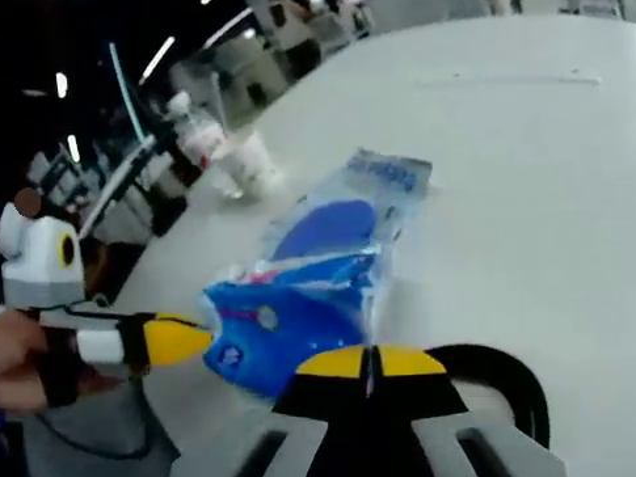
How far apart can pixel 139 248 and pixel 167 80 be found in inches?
136.77

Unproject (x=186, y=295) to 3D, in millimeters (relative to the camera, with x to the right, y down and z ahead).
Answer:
(-164, 71, 314)

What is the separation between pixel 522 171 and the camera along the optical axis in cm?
18.3

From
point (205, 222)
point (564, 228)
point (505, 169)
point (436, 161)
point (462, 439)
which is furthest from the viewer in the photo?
point (205, 222)

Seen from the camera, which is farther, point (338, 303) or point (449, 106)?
point (449, 106)

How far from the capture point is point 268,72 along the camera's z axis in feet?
12.108

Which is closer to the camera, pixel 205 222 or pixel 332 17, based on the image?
pixel 205 222

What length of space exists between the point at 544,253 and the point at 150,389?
15.71 inches

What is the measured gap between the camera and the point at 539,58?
27.3 cm

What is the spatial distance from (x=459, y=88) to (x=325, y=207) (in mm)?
266

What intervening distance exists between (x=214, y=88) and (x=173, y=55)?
3360 mm

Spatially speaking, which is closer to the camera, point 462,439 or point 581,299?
point 462,439

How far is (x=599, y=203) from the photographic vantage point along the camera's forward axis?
0.125 meters

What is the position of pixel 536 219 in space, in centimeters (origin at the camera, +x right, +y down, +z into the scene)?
(15.5, -1.1, 15.4)

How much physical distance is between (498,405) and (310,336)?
111mm

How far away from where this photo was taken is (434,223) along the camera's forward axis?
0.660 feet

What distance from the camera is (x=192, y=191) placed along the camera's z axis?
1.799 feet

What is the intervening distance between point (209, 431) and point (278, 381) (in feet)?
0.358

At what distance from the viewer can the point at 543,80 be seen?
0.778 ft

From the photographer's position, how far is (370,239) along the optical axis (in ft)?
0.697

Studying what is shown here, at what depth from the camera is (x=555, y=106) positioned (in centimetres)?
20.1

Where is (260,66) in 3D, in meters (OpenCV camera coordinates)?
(-0.984, -2.599, 3.626)

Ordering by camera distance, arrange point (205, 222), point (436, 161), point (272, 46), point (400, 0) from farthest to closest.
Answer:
point (272, 46), point (400, 0), point (205, 222), point (436, 161)
